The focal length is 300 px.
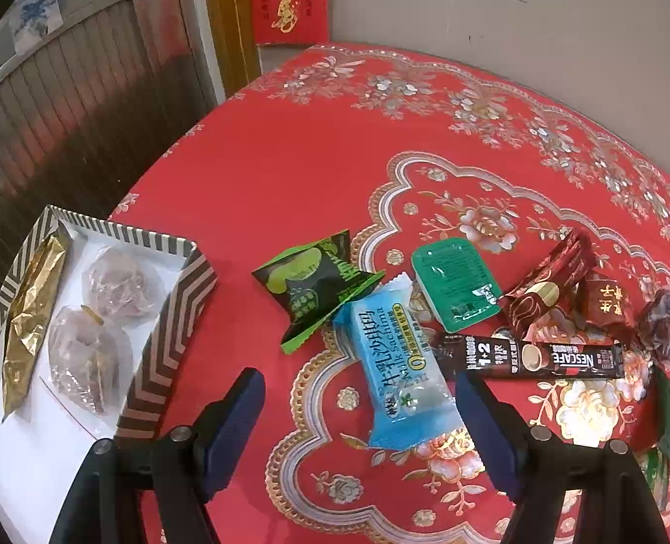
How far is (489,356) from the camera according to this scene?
0.14m

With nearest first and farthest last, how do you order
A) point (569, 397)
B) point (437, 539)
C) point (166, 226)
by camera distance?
point (437, 539) < point (569, 397) < point (166, 226)

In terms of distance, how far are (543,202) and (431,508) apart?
24.8 centimetres

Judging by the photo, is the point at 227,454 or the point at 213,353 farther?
the point at 213,353

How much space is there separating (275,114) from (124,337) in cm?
24.8

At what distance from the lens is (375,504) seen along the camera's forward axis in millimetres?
114

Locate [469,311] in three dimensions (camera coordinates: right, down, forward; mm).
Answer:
(70, 20, 146)

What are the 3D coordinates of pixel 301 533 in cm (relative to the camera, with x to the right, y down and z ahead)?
(-2.0, 12.8, 10.6)

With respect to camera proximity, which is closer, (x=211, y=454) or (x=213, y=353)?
(x=211, y=454)

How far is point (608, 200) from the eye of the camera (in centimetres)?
22.3

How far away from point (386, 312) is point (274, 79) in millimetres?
346

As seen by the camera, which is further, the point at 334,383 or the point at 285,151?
the point at 285,151

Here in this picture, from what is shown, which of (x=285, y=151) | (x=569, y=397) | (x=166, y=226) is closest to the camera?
(x=569, y=397)

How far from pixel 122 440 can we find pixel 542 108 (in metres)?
0.56

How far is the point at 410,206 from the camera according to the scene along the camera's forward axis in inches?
8.07

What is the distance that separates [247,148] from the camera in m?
0.25

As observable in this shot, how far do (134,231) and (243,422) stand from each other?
0.14 meters

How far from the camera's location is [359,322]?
0.14 metres

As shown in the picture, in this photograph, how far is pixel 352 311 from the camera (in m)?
0.14

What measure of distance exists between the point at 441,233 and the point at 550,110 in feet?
1.17

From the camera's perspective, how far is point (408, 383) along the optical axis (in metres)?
0.12

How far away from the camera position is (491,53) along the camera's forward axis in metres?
0.34

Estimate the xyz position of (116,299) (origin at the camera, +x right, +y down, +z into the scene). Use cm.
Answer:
(-12.9, 1.3, 14.2)
